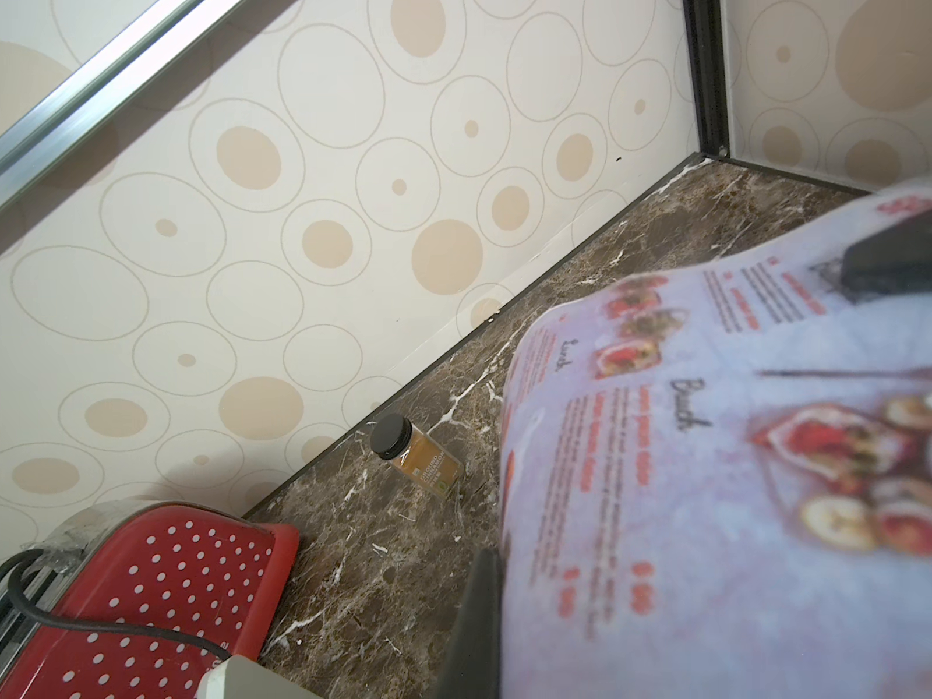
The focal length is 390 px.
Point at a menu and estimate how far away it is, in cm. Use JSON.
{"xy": [782, 452], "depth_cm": 6.9}
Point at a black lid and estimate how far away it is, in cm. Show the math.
Location: (389, 440)
Opposite edges: (376, 452), (405, 418)
Span in the image = √((405 - 376)² + (452 - 418)²) = 45 px
Real span ≈ 4.1 cm
Depth = focal length · real span / span in the image = 390 · 4.1 / 45 = 35.5 cm
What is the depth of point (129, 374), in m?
0.47
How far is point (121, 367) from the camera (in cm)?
46.6
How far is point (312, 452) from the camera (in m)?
0.63
